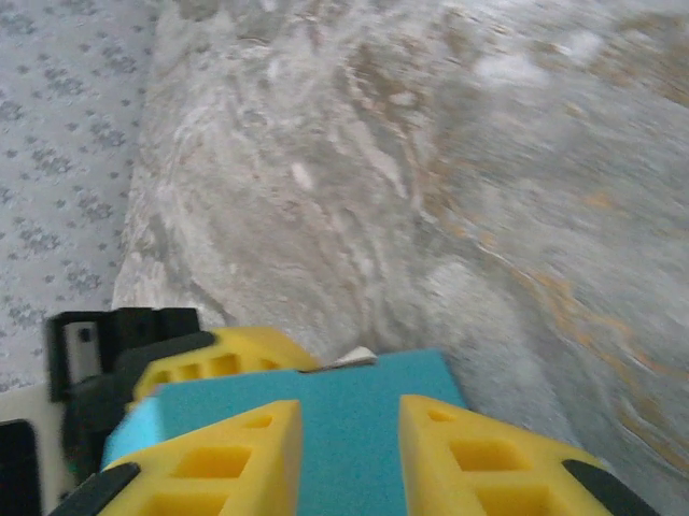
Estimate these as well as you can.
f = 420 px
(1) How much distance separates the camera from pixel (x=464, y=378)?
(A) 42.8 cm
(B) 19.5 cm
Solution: (B)
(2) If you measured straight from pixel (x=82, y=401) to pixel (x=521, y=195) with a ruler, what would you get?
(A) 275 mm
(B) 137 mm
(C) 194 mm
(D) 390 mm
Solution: (C)
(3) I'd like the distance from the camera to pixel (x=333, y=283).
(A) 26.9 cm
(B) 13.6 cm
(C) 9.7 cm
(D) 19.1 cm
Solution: (A)
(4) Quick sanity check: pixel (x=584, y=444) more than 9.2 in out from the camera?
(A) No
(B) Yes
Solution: (A)
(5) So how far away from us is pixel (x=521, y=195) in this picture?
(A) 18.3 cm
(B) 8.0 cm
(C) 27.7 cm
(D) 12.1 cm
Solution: (A)
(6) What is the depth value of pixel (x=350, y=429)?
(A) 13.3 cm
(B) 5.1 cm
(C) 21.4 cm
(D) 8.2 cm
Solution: (A)
